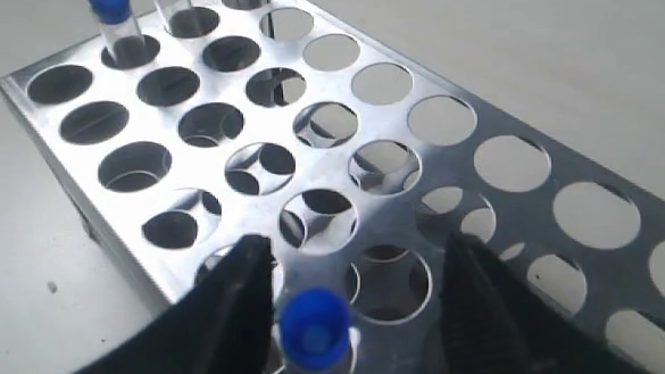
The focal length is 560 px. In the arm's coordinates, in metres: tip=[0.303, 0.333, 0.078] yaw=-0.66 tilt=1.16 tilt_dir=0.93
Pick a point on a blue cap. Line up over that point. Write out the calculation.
Blue cap: pixel (316, 317)
Going straight down, the gripper lands at: (361, 309)
Error right in the image ~ -0.007 m
Error up in the image ~ -0.019 m
Image right, in the arm's axes = (cos(yaw), sin(yaw)) = (cos(-0.66), sin(-0.66)) = (0.790, -0.613)
Image up, in the arm's axes = (-sin(yaw), cos(yaw)) = (0.613, 0.790)
Move = error right * image right + error up * image up = -0.007 * (0.790, -0.613) + (-0.019) * (0.613, 0.790) = (-0.017, -0.011) m
Goal = tip + move = (0.303, 0.333) + (-0.017, -0.011) = (0.286, 0.322) m
Distance to move = sqrt((-0.017)**2 + (-0.011)**2) = 0.02025 m
Already lined up (within 0.02 m)? 0.02025 >= 0.02, so no
